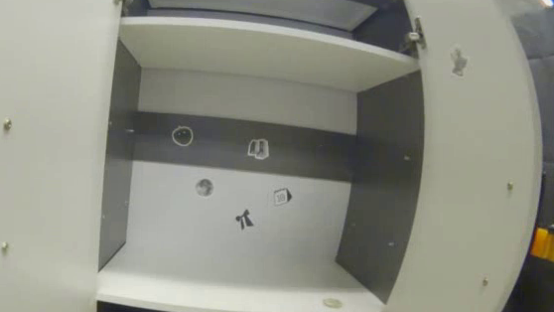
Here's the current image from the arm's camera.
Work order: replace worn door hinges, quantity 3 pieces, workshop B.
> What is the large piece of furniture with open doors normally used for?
It is normally used for storing things.
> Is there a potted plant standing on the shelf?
No, there isn't.
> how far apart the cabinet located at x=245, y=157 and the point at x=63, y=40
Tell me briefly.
~47.0 cm
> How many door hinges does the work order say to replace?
3 pieces
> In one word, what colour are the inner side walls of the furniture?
Grey
